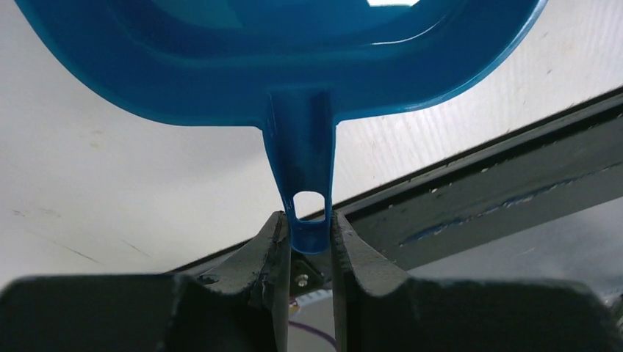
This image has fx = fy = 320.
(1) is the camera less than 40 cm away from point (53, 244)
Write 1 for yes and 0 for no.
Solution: 1
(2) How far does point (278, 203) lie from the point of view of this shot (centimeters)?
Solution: Looks like 25.8 cm.
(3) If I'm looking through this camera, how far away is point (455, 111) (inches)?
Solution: 8.5 in, roughly.
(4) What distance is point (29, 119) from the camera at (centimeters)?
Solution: Point (29, 119) sits about 17.7 cm away.
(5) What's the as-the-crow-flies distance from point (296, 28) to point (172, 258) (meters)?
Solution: Just about 0.240 m.
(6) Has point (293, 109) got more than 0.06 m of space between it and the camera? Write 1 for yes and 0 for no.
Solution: 1
